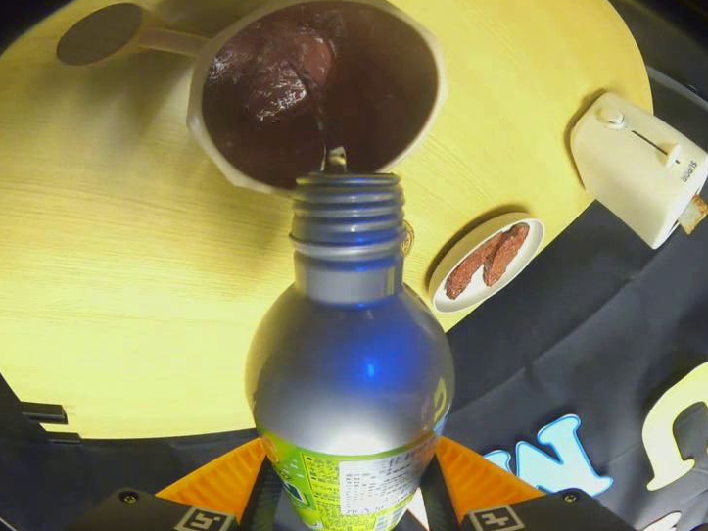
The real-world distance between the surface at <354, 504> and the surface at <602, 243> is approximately 0.692 metres.
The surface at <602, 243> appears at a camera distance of 0.518 metres.
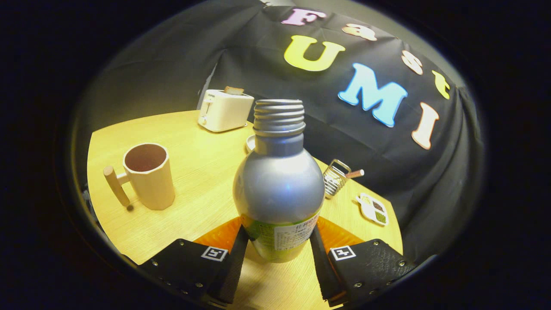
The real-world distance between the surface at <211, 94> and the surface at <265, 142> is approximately 0.499 metres.
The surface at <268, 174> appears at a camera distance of 0.072 metres.
